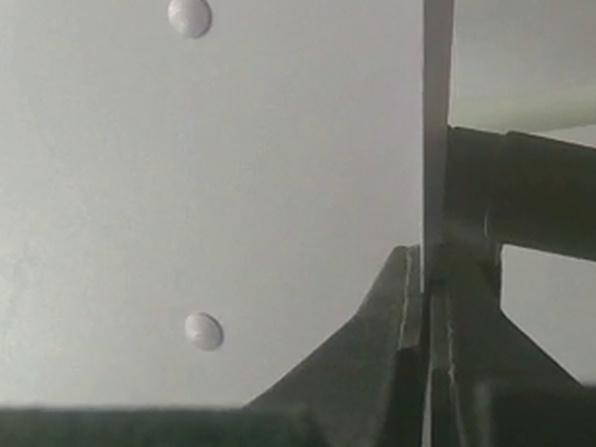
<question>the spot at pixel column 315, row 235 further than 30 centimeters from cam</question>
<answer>Nope.</answer>
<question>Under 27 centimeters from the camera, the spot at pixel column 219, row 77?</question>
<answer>Yep.</answer>
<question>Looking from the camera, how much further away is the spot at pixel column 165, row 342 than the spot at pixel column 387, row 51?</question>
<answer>3.8 centimeters.</answer>
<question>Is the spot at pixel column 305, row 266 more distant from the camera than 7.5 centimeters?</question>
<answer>Yep.</answer>
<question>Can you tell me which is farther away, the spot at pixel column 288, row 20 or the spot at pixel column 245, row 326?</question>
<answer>The spot at pixel column 245, row 326.</answer>
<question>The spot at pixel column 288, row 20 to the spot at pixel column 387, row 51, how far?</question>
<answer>1.9 centimeters.</answer>
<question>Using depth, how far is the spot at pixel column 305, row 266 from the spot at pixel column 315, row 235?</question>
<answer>0.7 centimeters.</answer>
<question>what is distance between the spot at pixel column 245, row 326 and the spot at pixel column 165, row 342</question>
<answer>1.8 centimeters.</answer>
